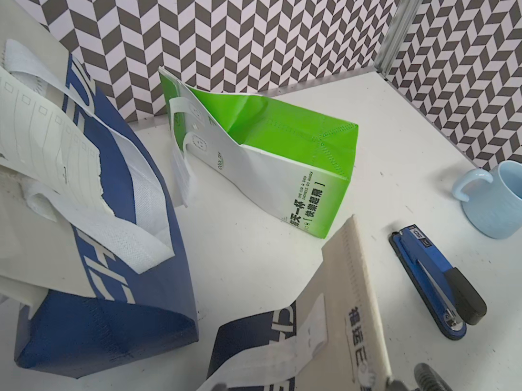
(1) how wide would u say the blue-black stapler is
A) 5.7cm B) 10.7cm
Solution: A
